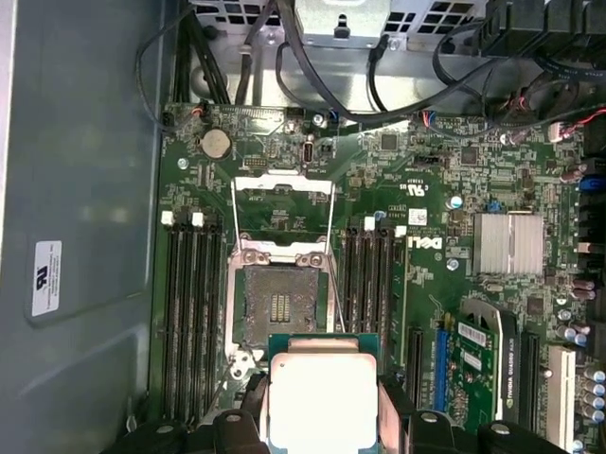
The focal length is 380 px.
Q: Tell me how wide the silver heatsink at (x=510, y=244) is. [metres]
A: 0.048
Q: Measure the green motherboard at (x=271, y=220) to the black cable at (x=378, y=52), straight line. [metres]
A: 0.146
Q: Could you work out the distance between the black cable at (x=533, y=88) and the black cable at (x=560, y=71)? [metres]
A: 0.047
